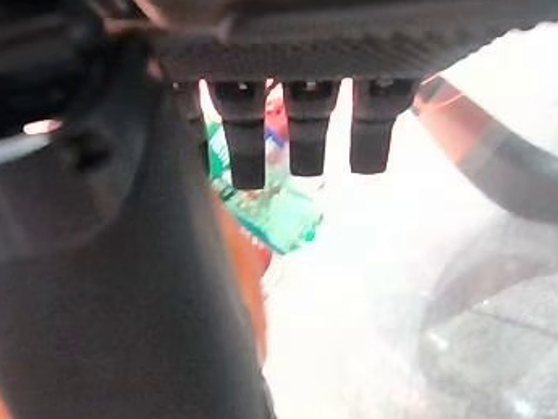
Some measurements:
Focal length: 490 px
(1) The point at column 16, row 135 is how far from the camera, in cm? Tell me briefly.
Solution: The point at column 16, row 135 appears at a camera distance of 5.1 cm.
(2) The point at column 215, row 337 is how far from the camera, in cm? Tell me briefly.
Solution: The point at column 215, row 337 appears at a camera distance of 6.7 cm.
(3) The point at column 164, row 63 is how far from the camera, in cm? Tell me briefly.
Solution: The point at column 164, row 63 appears at a camera distance of 6.0 cm.
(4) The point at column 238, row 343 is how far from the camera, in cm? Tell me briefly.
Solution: The point at column 238, row 343 appears at a camera distance of 7.2 cm.
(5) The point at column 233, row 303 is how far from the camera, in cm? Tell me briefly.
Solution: The point at column 233, row 303 appears at a camera distance of 7.2 cm.
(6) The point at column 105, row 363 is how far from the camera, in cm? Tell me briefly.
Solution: The point at column 105, row 363 appears at a camera distance of 6.1 cm.
